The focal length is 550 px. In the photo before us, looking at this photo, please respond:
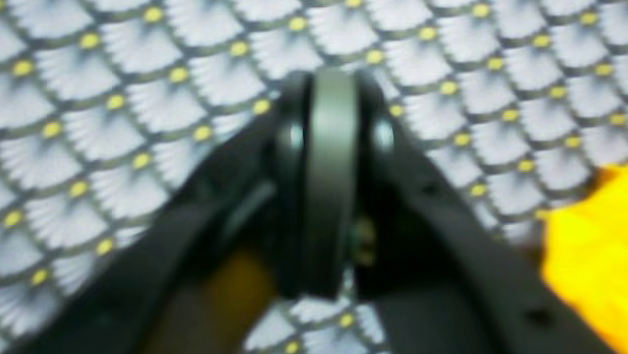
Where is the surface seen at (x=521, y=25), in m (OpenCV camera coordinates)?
(0.103, -0.075, 0.269)

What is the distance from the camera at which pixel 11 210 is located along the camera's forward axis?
237 mm

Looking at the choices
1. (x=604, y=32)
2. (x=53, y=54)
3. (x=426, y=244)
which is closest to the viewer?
(x=426, y=244)

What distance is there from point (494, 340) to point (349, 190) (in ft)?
0.134

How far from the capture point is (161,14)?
0.779ft

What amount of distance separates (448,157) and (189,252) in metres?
0.214

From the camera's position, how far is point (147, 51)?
0.782 feet

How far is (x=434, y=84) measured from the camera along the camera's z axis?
0.264 m

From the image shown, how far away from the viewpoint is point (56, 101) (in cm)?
23.4

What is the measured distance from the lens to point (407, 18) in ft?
0.845

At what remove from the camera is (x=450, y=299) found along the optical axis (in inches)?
2.89

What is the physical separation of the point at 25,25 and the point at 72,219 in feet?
0.276

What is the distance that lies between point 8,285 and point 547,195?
10.14 inches

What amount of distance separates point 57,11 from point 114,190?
3.14 inches

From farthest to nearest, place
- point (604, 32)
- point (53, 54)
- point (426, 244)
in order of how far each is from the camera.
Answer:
point (604, 32) → point (53, 54) → point (426, 244)

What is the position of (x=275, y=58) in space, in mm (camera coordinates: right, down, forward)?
(-17, -54, 249)

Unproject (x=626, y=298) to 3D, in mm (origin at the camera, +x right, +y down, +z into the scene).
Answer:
(149, 57, 265)

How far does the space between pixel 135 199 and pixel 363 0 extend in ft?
0.451

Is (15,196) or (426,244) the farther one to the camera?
(15,196)

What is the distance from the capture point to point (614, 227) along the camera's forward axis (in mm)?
261

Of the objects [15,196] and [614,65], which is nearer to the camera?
[15,196]

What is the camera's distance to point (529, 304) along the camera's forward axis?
0.066m

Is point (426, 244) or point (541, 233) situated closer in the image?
point (426, 244)
